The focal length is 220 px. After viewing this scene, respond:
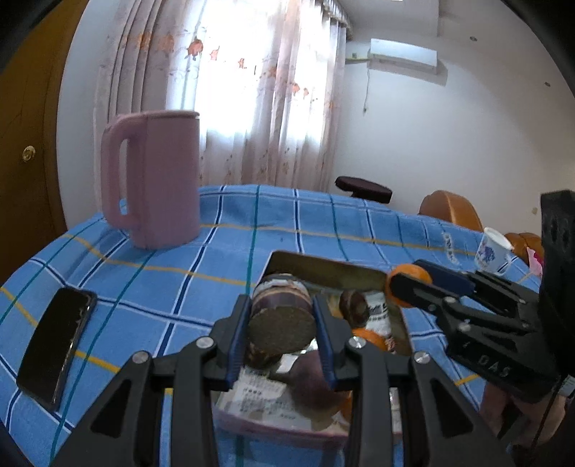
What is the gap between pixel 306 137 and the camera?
1.91 m

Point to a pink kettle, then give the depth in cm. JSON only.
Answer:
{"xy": [155, 183], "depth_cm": 26.9}

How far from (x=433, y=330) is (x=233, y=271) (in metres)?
0.28

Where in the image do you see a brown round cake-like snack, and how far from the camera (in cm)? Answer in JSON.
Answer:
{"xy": [280, 323], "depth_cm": 9.7}

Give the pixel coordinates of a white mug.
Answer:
(492, 250)

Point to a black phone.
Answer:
(58,341)

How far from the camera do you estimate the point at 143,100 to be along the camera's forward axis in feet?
2.01

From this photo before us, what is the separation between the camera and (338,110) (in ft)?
6.75

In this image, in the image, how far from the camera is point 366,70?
1842 millimetres

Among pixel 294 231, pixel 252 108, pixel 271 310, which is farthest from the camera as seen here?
pixel 252 108

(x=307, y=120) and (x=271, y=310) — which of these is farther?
(x=307, y=120)

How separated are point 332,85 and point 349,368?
252.7 cm

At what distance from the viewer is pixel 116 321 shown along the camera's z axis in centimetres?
17.3

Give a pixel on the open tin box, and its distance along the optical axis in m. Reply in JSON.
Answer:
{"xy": [323, 268], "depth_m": 0.265}

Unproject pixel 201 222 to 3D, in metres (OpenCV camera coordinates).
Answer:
(-0.155, -0.045, 0.408)

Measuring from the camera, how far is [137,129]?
0.21m

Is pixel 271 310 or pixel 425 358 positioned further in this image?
pixel 271 310

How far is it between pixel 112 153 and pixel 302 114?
1824 millimetres

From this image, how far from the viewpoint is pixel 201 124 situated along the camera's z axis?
0.93 m

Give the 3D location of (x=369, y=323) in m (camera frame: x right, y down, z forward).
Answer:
(0.101, 0.088, 0.226)

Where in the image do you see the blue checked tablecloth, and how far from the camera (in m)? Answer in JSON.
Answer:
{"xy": [180, 273], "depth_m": 0.260}

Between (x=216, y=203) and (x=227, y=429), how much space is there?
0.40 m

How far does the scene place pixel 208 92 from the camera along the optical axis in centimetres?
86.0
